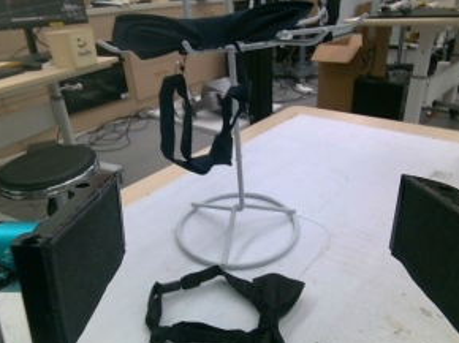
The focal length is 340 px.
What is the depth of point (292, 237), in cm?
36.8
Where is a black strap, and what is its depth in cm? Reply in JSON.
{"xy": [201, 163], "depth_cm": 25.1}
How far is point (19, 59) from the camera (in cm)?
157.6
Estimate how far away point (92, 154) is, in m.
1.176
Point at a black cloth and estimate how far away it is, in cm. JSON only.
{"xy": [273, 291], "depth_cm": 28.7}
